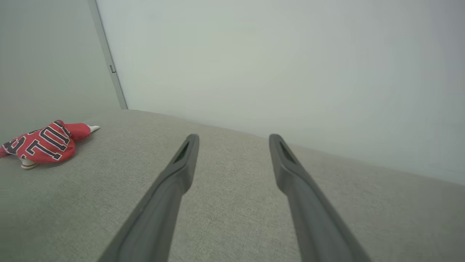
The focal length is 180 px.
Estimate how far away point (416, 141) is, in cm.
44.1
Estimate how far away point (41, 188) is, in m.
0.295
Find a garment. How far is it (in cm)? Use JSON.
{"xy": [43, 143], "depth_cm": 33.1}
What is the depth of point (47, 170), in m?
0.332
